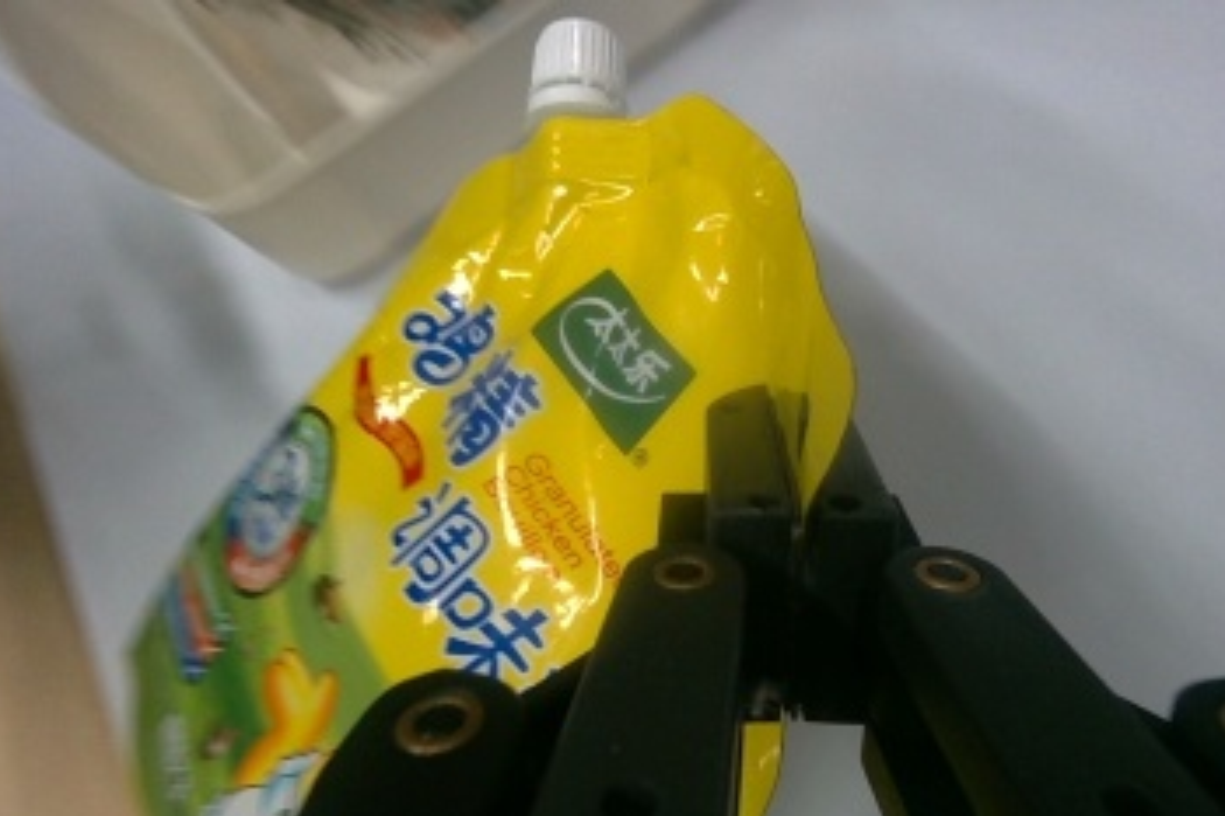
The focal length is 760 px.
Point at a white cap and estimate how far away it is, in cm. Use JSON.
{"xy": [579, 64], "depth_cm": 16.1}
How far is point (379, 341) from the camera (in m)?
0.162
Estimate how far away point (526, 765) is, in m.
0.057
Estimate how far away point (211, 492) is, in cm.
22.9
